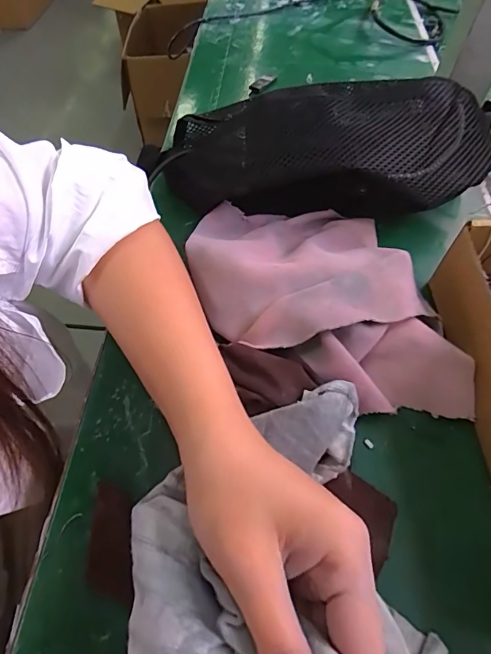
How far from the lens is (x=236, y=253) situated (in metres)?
0.305

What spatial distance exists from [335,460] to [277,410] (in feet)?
0.124

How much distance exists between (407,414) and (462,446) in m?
0.032

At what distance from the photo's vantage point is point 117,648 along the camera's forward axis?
0.776ft

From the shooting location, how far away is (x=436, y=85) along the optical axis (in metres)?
0.320

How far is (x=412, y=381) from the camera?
0.284 m

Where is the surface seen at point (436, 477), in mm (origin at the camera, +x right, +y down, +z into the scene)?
(106, 79, 281)

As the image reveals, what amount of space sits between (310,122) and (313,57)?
0.270 metres

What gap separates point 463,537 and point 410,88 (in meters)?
0.308

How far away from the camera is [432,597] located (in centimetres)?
25.6

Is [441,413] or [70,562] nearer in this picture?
[70,562]

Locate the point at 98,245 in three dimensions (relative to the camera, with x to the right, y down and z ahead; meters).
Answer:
(-0.095, -0.055, 0.258)

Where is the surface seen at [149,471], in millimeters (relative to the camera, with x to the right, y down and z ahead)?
(-60, 81, 272)

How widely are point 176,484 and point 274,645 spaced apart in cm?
9.1

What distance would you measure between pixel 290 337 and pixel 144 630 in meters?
0.154

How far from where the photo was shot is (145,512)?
0.736 ft

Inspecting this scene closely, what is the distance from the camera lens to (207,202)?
1.146 feet

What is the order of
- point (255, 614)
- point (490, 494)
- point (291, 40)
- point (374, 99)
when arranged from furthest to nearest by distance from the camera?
1. point (291, 40)
2. point (374, 99)
3. point (490, 494)
4. point (255, 614)

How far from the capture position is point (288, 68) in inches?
19.30

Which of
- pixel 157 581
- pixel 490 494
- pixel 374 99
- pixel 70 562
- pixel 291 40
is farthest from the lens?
pixel 291 40

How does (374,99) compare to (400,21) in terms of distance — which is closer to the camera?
(374,99)

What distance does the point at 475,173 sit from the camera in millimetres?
332

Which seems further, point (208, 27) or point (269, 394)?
point (208, 27)
